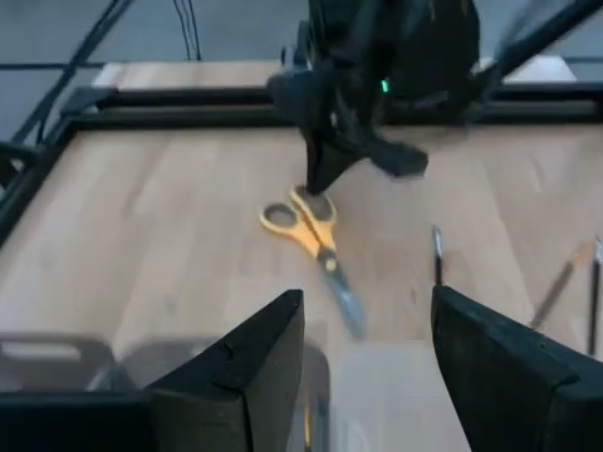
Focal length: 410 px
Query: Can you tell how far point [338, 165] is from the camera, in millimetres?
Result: Looks like 397 mm.
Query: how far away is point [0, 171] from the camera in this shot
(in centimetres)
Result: Approximately 52.3 cm.
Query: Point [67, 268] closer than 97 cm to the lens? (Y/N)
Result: Y.
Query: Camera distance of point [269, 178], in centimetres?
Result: About 48.6 cm.
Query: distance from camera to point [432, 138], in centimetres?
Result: It's 51.1 cm away.
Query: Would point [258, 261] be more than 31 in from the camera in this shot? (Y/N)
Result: N.
